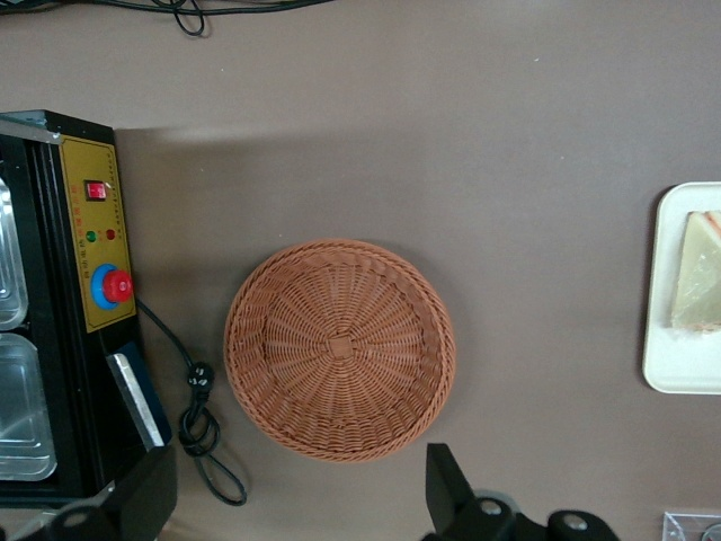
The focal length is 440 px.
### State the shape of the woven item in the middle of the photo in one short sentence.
The woven item is round.

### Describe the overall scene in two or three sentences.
A round woven wicker basket sits in the middle of a plain greyish-brown surface. To the left is a black machine with a yellow control panel and a dark cord beside it, and to the right is a white tray holding what looks like a wrapped sandwich. Black gripper parts are visible along the bottom edge.

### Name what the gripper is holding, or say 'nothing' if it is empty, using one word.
Nothing.

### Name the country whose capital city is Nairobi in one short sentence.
Nairobi is the capital of Kenya.

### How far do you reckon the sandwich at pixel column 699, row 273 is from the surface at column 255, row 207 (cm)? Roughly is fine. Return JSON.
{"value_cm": 57}

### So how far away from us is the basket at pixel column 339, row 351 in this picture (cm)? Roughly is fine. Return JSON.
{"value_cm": 59}

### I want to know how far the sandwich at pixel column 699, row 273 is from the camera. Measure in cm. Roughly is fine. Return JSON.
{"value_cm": 54}

